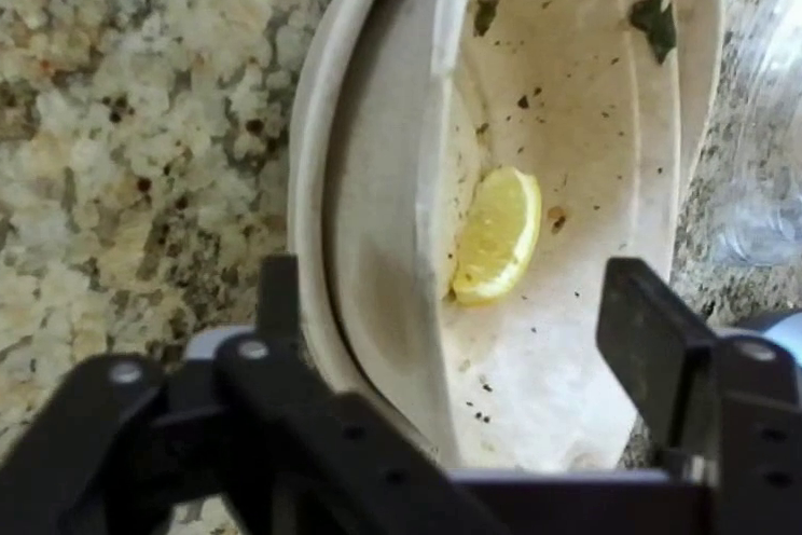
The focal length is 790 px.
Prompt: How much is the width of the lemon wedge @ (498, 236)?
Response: 2.9 cm or so.

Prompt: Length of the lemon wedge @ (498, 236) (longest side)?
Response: It comes to about 5.6 cm.

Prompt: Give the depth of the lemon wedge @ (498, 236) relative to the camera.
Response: 30.6 cm or so.

